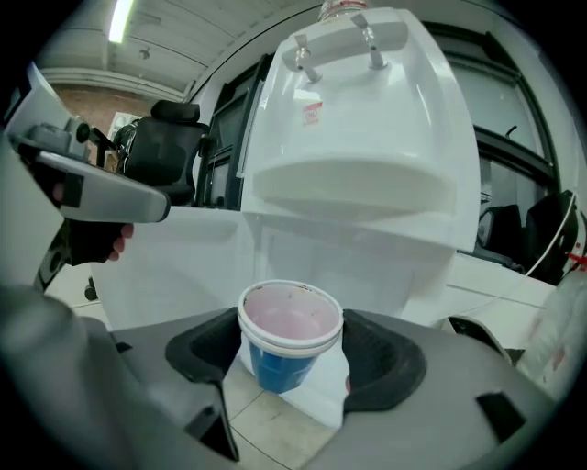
Estimate the camera's range to the spot at (318, 285). Use millimeters. Number only.
196

Depth-wise, the spot at (406, 221) or the spot at (277, 165): which comes first?
spot at (406, 221)

What is the depth value of the spot at (165, 262) in millimeters? Number only.
194

Which object has the greater depth, the spot at (301, 189) or the spot at (244, 232)?
spot at (244, 232)

Judging from the image, how far is the spot at (406, 221) from the spot at (318, 182) in millimeters? Number only.
82

